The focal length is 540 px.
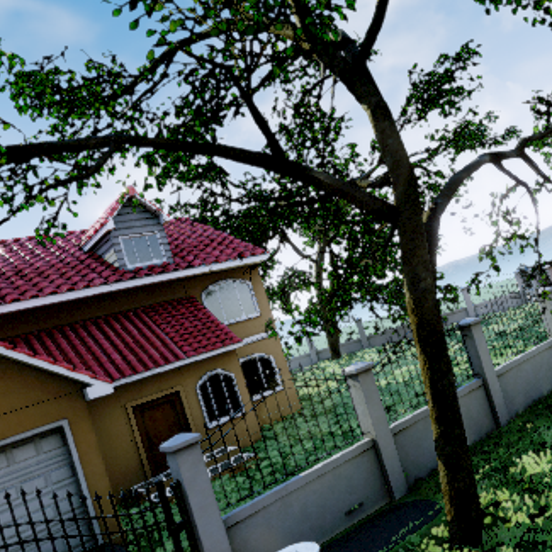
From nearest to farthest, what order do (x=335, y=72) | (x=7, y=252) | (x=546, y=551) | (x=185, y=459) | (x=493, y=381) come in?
(x=546, y=551) < (x=185, y=459) < (x=335, y=72) < (x=493, y=381) < (x=7, y=252)

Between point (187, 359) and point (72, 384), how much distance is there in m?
5.55

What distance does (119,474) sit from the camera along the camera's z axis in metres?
15.1

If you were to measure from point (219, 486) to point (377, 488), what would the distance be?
199 inches

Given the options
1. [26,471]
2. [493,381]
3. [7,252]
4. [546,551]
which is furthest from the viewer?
[7,252]

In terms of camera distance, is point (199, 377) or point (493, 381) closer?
point (493, 381)

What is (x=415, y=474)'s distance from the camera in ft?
33.3

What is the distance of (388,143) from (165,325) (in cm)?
1177

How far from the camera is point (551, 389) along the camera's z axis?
43.8 ft

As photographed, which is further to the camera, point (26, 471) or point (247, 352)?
point (247, 352)

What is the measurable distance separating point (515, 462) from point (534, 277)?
15.3 ft

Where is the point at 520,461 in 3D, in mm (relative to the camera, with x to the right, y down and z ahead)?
(4451, 3379, 9303)

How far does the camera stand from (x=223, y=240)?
22422 mm

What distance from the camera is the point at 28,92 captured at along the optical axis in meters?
11.3

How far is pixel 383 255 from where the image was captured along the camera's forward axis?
12.1 metres

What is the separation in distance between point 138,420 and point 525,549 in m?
11.6

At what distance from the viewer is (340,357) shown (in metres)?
36.4

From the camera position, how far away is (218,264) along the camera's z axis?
2010cm

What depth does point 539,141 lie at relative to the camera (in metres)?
13.5

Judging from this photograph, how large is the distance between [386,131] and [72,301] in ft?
42.0

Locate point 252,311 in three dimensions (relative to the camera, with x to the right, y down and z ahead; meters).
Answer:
(-0.83, 1.46, 21.16)

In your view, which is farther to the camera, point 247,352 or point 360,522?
point 247,352

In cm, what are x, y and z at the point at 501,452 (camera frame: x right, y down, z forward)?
(447, 351, 1016)
